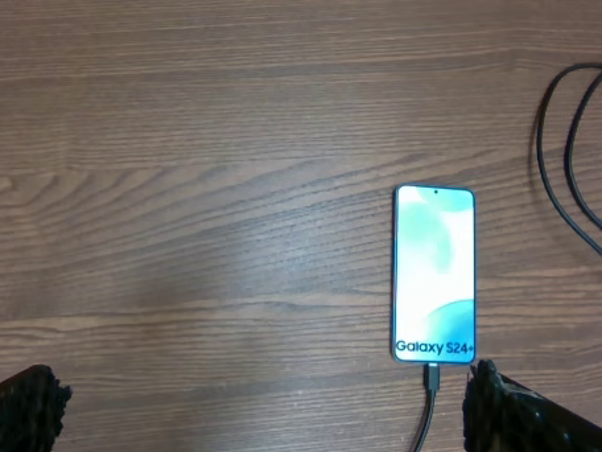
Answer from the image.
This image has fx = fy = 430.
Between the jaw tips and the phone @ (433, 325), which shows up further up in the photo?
The phone @ (433, 325)
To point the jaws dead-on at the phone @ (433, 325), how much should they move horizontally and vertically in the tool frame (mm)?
Right: 145 mm; down: 163 mm
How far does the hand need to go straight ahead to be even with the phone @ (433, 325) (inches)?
About 9.2 in
